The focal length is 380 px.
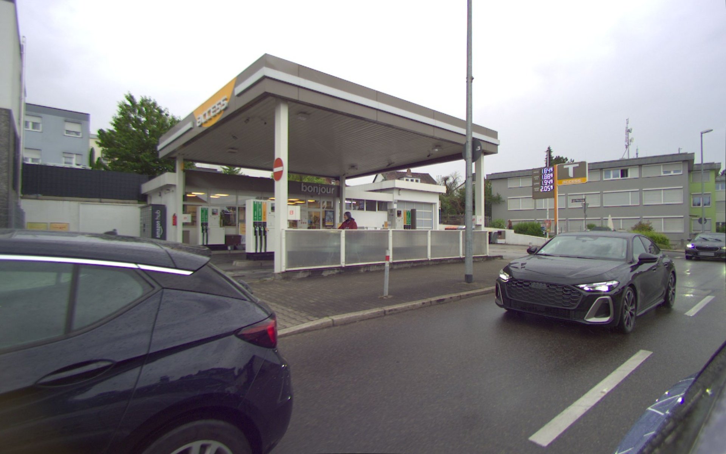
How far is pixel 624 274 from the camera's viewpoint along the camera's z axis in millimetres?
5331

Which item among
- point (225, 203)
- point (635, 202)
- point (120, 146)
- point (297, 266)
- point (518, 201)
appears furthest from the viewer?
point (518, 201)

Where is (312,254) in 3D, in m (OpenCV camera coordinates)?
(-1.21, 0.79, 9.86)

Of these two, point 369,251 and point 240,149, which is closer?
point 369,251

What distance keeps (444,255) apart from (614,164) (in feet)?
146

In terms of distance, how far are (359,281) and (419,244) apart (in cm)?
420

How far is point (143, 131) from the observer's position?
25339 millimetres

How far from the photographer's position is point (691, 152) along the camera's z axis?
41716 mm

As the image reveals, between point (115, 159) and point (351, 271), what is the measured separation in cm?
2178

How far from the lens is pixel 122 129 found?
24.5 meters

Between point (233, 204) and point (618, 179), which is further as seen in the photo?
point (618, 179)

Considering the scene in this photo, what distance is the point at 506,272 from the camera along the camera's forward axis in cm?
622

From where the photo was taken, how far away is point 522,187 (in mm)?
54125

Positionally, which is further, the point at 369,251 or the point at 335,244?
the point at 369,251

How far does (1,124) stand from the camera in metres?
11.9

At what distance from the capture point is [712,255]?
1932cm

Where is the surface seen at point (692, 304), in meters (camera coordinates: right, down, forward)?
(6.51, 1.53, 7.31)

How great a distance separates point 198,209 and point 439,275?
39.8 feet

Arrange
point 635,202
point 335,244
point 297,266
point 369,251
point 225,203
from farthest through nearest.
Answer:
point 635,202, point 225,203, point 369,251, point 335,244, point 297,266

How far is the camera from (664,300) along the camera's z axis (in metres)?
6.54

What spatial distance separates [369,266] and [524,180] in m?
49.5

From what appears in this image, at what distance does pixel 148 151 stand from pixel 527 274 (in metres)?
24.9

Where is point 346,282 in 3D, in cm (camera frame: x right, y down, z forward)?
(-28, 136, 898)
